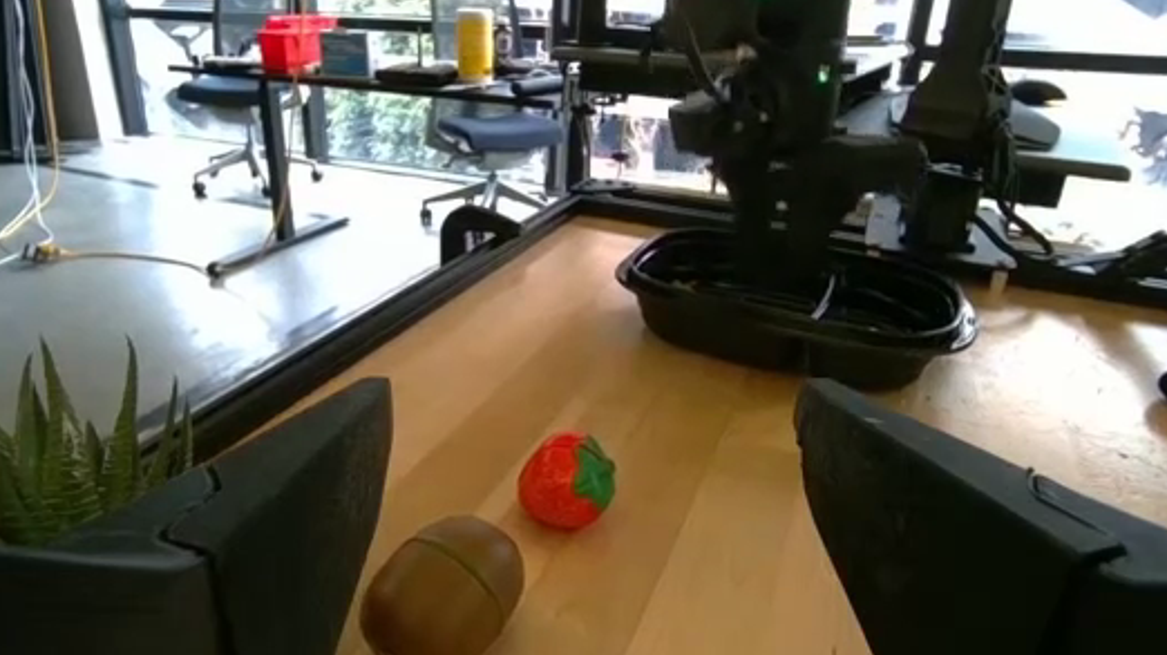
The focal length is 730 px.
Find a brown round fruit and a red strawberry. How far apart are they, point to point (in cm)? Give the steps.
Brown round fruit: at (443, 593), depth ≈ 25.4 cm
Red strawberry: at (571, 481), depth ≈ 32.9 cm
Gap across the image ≈ 5.3 cm
Depth gap = 32.9 - 25.4 = 7.5 cm
Distance = sqrt(gap across the image^2 + depth gap^2) = sqrt(5.3^2 + 7.5^2) = 9.2 cm
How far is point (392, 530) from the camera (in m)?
0.34
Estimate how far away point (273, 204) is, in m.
2.88
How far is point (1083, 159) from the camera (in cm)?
81.9
